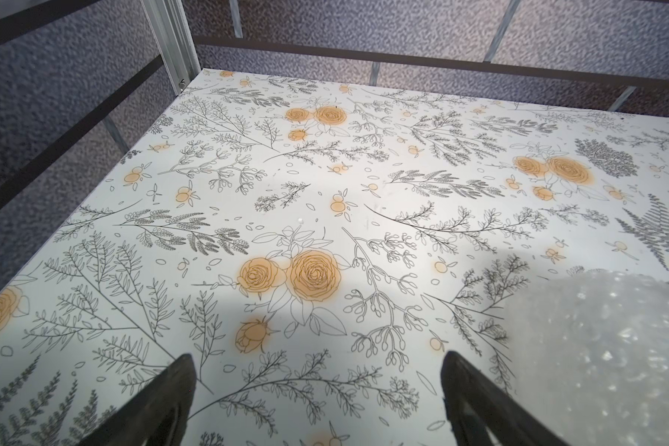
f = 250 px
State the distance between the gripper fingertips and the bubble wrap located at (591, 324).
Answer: 12.2 cm away.
